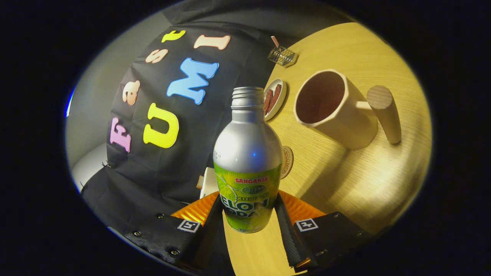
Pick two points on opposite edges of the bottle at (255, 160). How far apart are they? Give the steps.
Real size ~ 5.4 cm
Edge pixels: (213, 160), (282, 160)
Size in the image = 282 - 213 = 69 px
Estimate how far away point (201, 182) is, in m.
0.503
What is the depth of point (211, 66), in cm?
65.4
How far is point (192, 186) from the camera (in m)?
0.798
